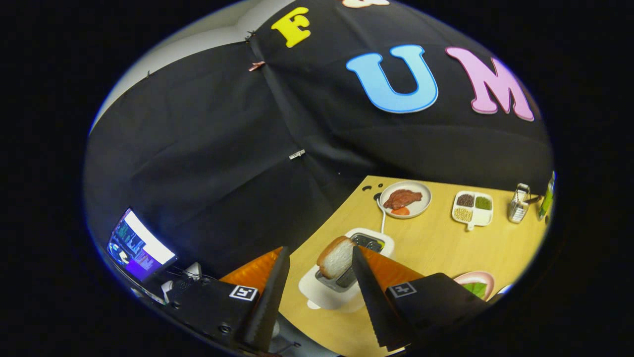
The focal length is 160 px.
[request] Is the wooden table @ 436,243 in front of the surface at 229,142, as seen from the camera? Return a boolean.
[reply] True
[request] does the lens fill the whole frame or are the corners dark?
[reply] The corners are black, with the scene inside a rounded fisheye view.
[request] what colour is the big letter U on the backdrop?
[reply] The letter U is light blue.
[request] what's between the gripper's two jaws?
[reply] A slice of bread is between the jaws, just above the toaster.
